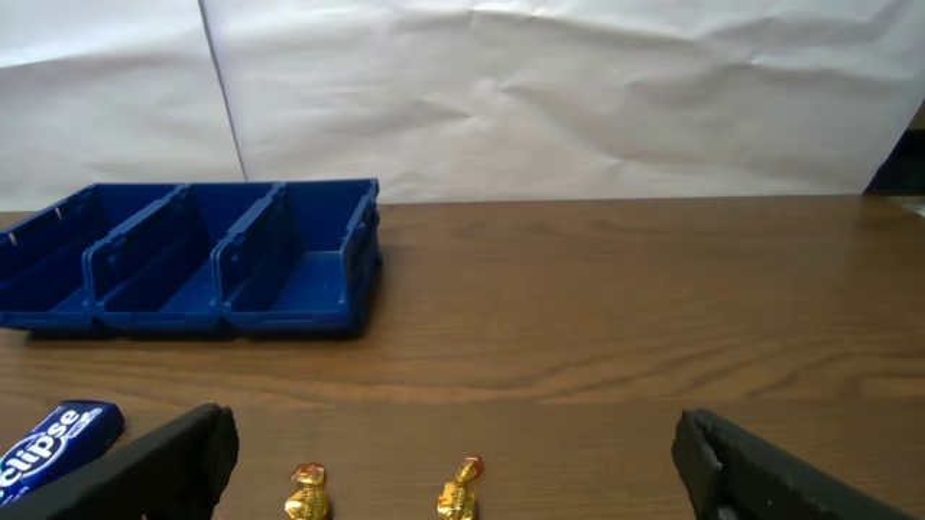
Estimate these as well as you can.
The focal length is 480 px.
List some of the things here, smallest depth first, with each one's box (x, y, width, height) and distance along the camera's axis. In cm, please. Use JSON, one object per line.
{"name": "blue plastic bin", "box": [0, 185, 175, 144], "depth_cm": 41.2}
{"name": "blue plastic bin", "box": [84, 183, 189, 148], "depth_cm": 41.8}
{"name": "blue plastic bin", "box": [215, 181, 167, 150], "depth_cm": 49.6}

